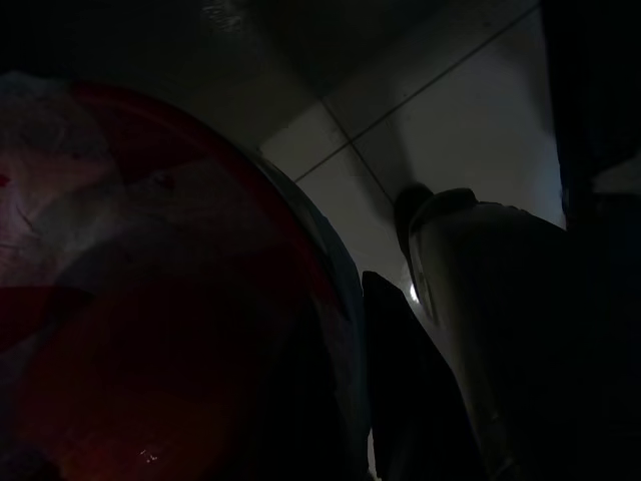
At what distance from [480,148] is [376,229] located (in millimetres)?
201

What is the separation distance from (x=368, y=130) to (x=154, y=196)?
50.6cm

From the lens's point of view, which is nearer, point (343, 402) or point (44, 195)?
point (343, 402)

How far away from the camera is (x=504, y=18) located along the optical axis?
560 mm

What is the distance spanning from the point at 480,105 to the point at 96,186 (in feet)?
1.874

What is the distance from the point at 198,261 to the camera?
0.167 metres

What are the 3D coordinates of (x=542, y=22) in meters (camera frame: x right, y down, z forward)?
(0.309, -0.306, 0.554)

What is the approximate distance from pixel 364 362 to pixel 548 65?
25.29 inches

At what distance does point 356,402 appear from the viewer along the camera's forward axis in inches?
2.85

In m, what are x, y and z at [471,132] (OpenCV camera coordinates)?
(0.226, -0.163, 0.601)

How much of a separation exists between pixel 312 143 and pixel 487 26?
0.980 feet

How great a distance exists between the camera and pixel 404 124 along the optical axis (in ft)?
1.991

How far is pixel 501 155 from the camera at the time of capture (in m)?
0.606

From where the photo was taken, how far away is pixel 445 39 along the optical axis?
22.57 inches

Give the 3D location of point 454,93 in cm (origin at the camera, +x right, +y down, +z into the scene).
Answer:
(19.7, -21.8, 58.9)

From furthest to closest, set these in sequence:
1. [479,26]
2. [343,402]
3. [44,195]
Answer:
1. [479,26]
2. [44,195]
3. [343,402]

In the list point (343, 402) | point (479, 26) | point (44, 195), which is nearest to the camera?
point (343, 402)

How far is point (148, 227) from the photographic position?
0.540 ft

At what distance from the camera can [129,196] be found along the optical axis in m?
0.157

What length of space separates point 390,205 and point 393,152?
3.31 inches

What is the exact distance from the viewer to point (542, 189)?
2.015 ft

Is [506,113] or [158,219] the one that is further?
[506,113]
